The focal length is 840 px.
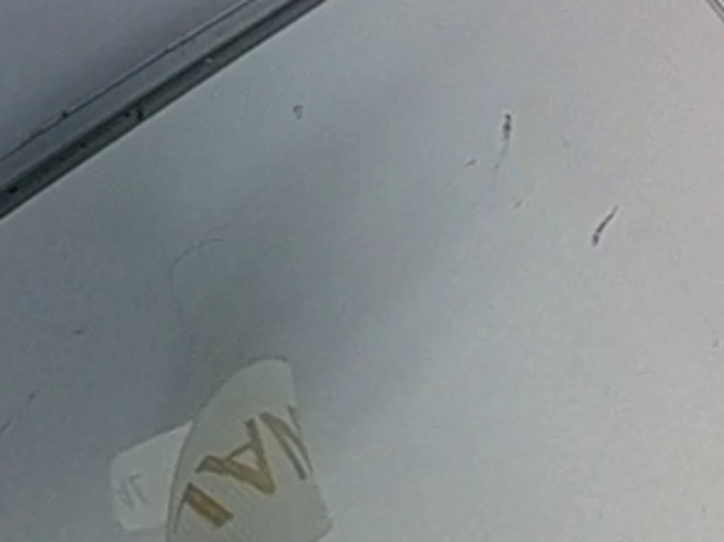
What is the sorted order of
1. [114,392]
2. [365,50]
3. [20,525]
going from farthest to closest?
[365,50] > [114,392] > [20,525]

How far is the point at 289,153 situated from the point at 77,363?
4.44 inches

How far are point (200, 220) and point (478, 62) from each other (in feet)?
0.499

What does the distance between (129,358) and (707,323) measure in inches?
10.56

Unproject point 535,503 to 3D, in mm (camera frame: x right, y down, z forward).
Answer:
(70, 91, 319)

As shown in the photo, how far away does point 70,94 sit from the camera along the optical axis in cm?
27.2

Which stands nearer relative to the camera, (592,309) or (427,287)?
(427,287)

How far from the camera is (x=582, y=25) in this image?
0.403 metres

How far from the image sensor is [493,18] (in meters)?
0.380

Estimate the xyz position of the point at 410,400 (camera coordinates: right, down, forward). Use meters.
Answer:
(0.018, 0.047, 0.309)

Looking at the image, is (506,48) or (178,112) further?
(506,48)

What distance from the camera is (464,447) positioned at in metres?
0.312

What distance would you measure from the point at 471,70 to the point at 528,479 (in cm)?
17.5

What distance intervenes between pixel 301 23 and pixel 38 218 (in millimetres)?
137

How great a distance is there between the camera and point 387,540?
29.1cm

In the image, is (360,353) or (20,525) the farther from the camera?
(360,353)

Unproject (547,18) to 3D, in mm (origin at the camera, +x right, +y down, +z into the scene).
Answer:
(95, -120, 395)

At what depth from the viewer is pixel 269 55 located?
324 mm

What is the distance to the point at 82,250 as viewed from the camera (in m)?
0.273

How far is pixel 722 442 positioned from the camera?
368 mm

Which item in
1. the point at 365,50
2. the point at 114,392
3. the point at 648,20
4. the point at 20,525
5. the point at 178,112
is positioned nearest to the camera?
the point at 20,525

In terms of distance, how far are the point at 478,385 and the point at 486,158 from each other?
0.096 metres

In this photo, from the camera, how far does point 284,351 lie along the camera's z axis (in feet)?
0.964
